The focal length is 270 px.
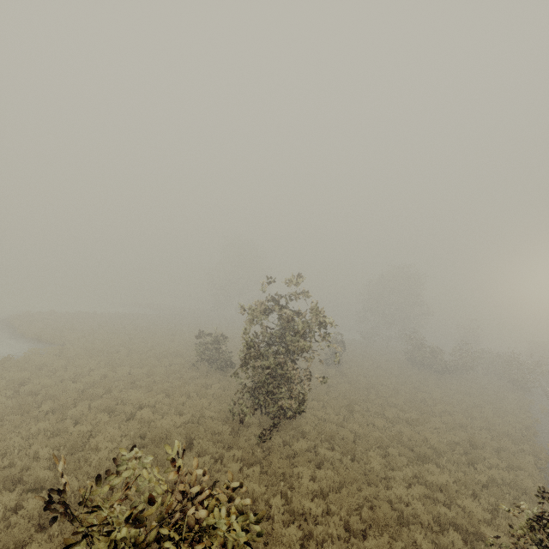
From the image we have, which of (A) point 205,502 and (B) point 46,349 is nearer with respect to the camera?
(A) point 205,502

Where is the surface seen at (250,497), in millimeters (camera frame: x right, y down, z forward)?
(-691, 6544, 8039)

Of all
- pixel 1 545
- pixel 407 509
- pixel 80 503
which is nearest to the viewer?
pixel 80 503

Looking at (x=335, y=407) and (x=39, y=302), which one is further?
(x=39, y=302)

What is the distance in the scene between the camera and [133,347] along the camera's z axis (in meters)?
22.4

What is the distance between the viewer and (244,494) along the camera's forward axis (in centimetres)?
806

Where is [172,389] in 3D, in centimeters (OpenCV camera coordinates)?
(-553, 628, 1495)

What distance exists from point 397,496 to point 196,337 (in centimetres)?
1437

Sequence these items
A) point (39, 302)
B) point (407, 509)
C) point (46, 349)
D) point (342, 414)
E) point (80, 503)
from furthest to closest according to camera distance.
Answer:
point (39, 302), point (46, 349), point (342, 414), point (407, 509), point (80, 503)

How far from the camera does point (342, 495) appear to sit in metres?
8.26

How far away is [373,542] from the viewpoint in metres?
6.82

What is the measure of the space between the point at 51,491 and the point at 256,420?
10086 mm

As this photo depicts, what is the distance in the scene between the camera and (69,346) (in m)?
19.8

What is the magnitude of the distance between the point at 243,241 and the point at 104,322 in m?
33.4

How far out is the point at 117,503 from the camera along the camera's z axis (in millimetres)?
3512

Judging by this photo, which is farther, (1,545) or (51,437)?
(51,437)

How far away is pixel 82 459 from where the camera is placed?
8602 mm

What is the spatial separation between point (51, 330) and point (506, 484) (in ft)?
104

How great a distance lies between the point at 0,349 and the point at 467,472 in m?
27.8

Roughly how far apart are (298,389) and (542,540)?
7.16 metres

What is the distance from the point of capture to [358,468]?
10.2 m

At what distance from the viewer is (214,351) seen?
1975 cm
